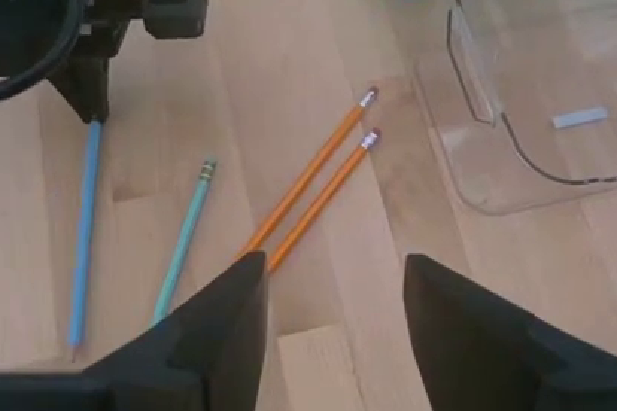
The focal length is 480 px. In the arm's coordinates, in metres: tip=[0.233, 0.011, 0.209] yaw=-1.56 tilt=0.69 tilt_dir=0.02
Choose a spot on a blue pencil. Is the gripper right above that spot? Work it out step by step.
Blue pencil: at (90, 179)
Spot straight below the gripper: (314, 339)
Gap right in the image ≈ -0.158 m
Gap up in the image ≈ 0.109 m
Image right, in the arm's axes = (cos(yaw), sin(yaw)) = (cos(-1.56), sin(-1.56)) = (0.011, -1.000)
Image up, in the arm's axes = (-sin(yaw), cos(yaw)) = (1.000, 0.011)
Move = gap right × image right + gap up × image up = -0.158 × (0.011, -1.000) + 0.109 × (1.000, 0.011) = (0.107, 0.159) m
Goal = tip + move = (0.233, 0.011) + (0.107, 0.159) = (0.340, 0.170) m
Length of the move = √(0.107² + 0.159²) = 0.192 m
Lined up (within 0.02 m)? 0.192 ≥ 0.02, so no
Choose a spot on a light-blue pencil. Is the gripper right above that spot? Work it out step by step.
Light-blue pencil: at (198, 203)
Spot straight below the gripper: (314, 339)
Gap right in the image ≈ -0.079 m
Gap up in the image ≈ 0.091 m
Image right, in the arm's axes = (cos(yaw), sin(yaw)) = (cos(-1.56), sin(-1.56)) = (0.011, -1.000)
Image up, in the arm's axes = (-sin(yaw), cos(yaw)) = (1.000, 0.011)
Move = gap right × image right + gap up × image up = -0.079 × (0.011, -1.000) + 0.091 × (1.000, 0.011) = (0.090, 0.080) m
Goal = tip + move = (0.233, 0.011) + (0.090, 0.080) = (0.323, 0.091) m
Length of the move = √(0.090² + 0.080²) = 0.120 m
Lined up (within 0.02 m)? 0.120 ≥ 0.02, so no
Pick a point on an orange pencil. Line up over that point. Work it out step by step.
Orange pencil: at (350, 164)
Spot straight below the gripper: (314, 339)
Gap right in the image ≈ 0.027 m
Gap up in the image ≈ 0.121 m
Image right, in the arm's axes = (cos(yaw), sin(yaw)) = (cos(-1.56), sin(-1.56)) = (0.011, -1.000)
Image up, in the arm's axes = (-sin(yaw), cos(yaw)) = (1.000, 0.011)
Move = gap right × image right + gap up × image up = 0.027 × (0.011, -1.000) + 0.121 × (1.000, 0.011) = (0.121, -0.026) m
Goal = tip + move = (0.233, 0.011) + (0.121, -0.026) = (0.354, -0.015) m
Length of the move = √(0.121² + (-0.026)²) = 0.124 m
Already lined up (within 0.02 m)? 0.124 ≥ 0.02, so no
